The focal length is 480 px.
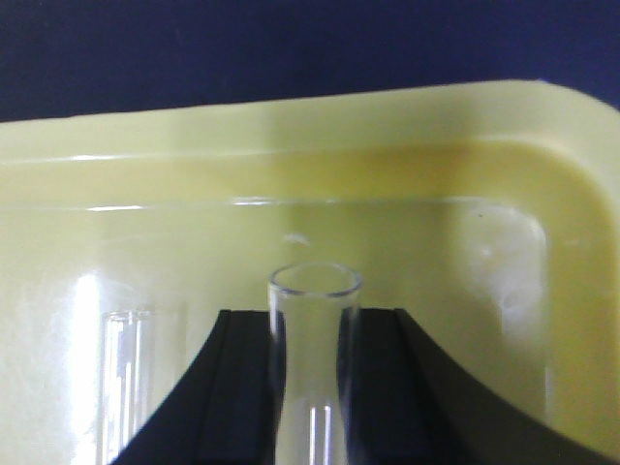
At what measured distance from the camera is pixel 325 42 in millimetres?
156

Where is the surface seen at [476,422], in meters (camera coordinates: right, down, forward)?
(0.024, 0.030, 0.070)

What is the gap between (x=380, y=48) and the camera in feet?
0.490

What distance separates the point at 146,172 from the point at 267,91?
48mm

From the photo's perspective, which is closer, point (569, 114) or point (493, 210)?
point (569, 114)

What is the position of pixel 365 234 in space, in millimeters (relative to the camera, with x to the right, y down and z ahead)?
(17, 6, 146)

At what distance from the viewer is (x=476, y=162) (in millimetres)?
114

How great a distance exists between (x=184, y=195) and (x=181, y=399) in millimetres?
93

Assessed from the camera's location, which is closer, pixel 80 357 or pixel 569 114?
pixel 569 114

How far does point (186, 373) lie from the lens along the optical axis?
89 millimetres

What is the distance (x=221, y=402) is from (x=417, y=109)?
7.7 centimetres

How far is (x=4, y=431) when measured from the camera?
0.624ft

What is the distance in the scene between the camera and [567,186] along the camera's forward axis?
0.109 metres

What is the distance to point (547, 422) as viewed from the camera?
0.129 meters

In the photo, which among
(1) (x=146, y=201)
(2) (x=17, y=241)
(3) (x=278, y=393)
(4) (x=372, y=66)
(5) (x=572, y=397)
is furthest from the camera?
(2) (x=17, y=241)

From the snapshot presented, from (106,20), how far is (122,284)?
4.00 inches

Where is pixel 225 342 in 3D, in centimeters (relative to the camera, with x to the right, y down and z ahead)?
(-1.8, 2.6, 9.9)

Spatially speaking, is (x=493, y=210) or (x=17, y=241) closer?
(x=493, y=210)

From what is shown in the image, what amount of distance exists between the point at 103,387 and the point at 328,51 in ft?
0.466

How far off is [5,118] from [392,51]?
0.530 feet

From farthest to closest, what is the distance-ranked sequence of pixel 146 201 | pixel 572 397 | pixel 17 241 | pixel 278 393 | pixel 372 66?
1. pixel 17 241
2. pixel 146 201
3. pixel 372 66
4. pixel 572 397
5. pixel 278 393

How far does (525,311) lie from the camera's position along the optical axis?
0.432 feet

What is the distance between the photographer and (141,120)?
14.0cm
